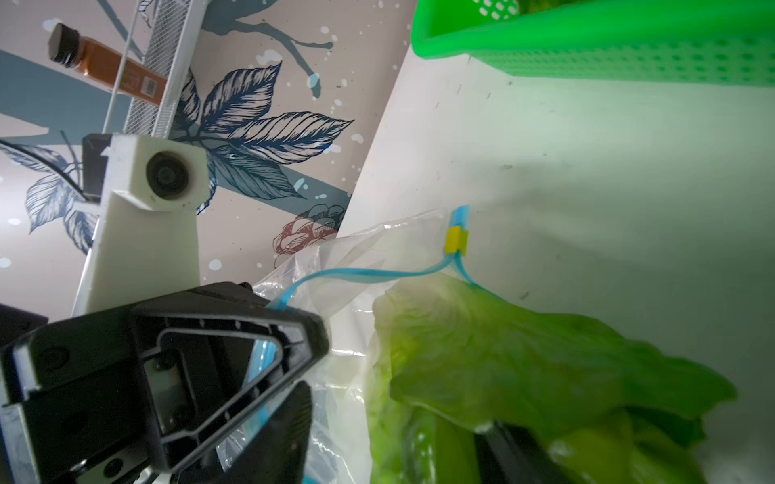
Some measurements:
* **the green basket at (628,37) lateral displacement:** right 8.0 cm
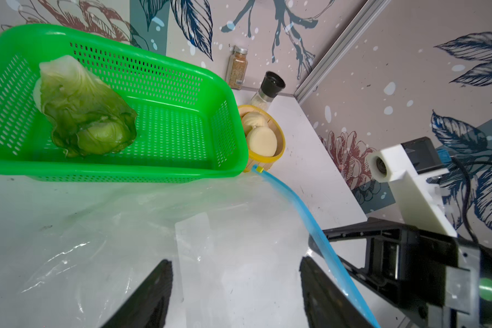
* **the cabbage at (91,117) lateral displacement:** left 20.3 cm
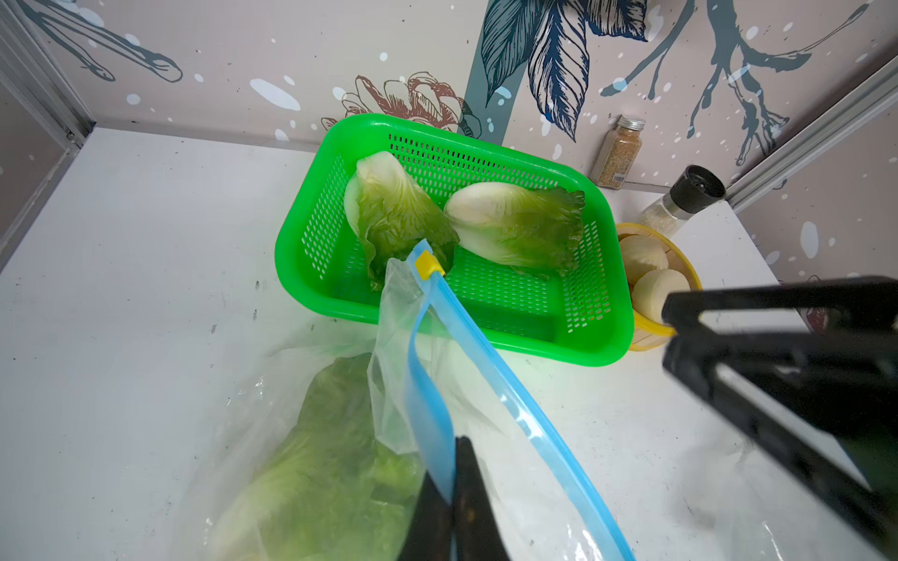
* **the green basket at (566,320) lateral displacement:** right 16.2 cm
